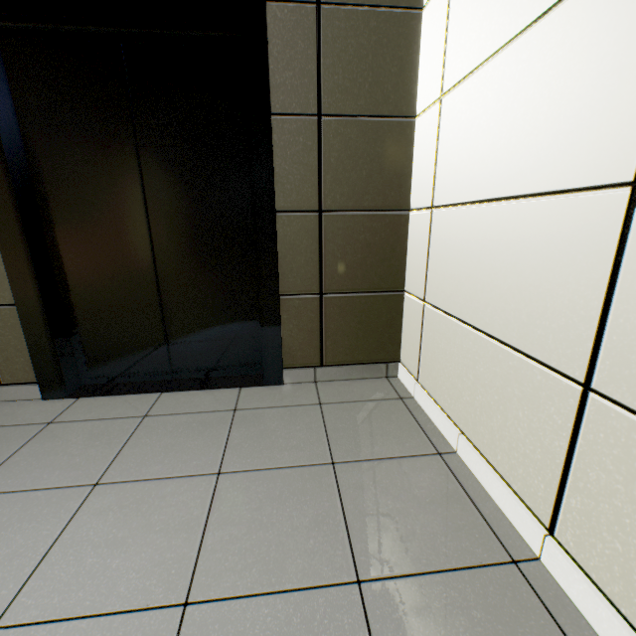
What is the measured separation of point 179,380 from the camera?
2.20 m

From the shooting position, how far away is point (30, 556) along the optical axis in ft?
3.41

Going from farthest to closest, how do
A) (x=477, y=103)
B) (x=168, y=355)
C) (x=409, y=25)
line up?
(x=168, y=355)
(x=409, y=25)
(x=477, y=103)

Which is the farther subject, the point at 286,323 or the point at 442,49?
the point at 286,323

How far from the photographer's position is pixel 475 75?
1.25 metres

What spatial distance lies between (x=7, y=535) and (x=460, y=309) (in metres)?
1.93

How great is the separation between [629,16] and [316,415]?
1.78 meters

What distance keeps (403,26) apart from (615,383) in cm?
195

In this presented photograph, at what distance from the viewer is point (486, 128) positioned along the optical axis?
1.20 metres

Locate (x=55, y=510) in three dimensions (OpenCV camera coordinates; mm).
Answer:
(-1001, 732, 1211)

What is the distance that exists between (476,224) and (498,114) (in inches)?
14.8

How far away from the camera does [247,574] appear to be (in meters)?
0.98

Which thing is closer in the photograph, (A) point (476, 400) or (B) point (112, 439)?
(A) point (476, 400)

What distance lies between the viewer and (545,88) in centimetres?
93

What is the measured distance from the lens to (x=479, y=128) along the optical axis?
1.24 metres

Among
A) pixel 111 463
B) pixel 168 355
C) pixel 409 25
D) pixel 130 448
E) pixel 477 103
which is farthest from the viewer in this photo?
pixel 168 355

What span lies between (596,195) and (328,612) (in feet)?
4.29

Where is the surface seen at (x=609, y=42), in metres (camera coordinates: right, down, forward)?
(0.69, -0.65, 0.75)

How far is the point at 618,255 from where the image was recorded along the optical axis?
75 centimetres

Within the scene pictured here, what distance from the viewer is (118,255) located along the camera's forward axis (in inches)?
76.5

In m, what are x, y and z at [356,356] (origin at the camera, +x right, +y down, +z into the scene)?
(0.26, 0.26, 2.18)

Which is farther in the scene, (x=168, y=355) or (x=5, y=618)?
(x=168, y=355)

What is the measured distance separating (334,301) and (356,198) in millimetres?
639
